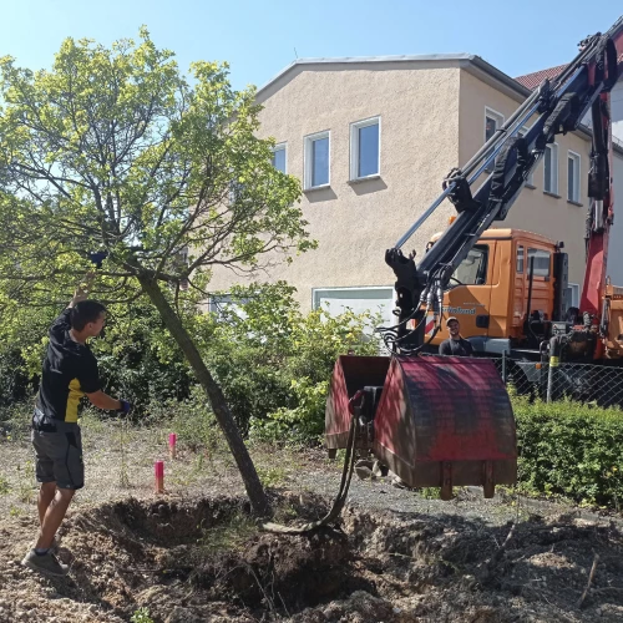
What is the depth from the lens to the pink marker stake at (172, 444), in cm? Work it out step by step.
Opposite edges: (173, 432), (172, 458)
Real size across the view ≈ 30.6 cm
Size in pixels = √((173 − 172)² + (458 − 432)²) = 26 px
Focal length ≈ 710 px
Distance from the camera = focal length × real size ÷ size in pixels = 710 × 30.6 ÷ 26 = 835.6 cm
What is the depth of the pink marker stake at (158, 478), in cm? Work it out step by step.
Opposite edges: (158, 460), (159, 493)
Real size across the view ≈ 30.8 cm
Size in pixels = √((159 − 158)² + (493 − 460)²) = 33 px
Distance from the camera = focal length × real size ÷ size in pixels = 710 × 30.8 ÷ 33 = 662.7 cm
